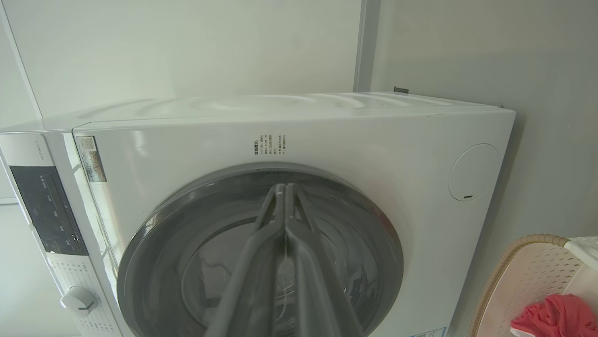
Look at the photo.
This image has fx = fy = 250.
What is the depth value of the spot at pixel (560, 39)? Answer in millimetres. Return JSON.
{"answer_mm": 394}
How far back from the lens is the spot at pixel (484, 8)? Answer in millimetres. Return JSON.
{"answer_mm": 542}
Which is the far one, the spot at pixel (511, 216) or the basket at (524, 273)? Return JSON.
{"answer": "spot at pixel (511, 216)"}
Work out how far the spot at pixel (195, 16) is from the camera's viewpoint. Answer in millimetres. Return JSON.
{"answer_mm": 846}
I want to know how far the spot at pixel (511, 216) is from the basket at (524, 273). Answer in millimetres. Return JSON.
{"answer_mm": 165}
